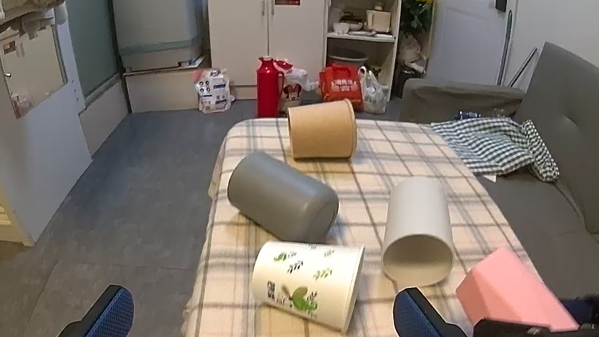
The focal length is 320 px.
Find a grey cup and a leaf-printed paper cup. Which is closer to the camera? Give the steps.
Grey cup: pixel (282, 195), depth ≈ 30.1 cm
Leaf-printed paper cup: pixel (308, 284), depth ≈ 22.7 cm
Depths: 22.7 < 30.1
Closer: leaf-printed paper cup
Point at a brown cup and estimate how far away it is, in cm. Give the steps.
Position in the image: (320, 129)
Edge pixels: (289, 137), (356, 127)
Span in pixels = √((356 - 289)² + (137 - 127)²) = 68 px
Actual span ≈ 9.2 cm
Distance = focal length · actual span / span in pixels = 320 · 9.2 / 68 = 43.3 cm
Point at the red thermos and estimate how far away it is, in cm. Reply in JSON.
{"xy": [269, 93], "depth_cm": 164.2}
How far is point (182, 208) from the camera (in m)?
1.184
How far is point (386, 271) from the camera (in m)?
0.284
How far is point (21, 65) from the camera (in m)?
0.848
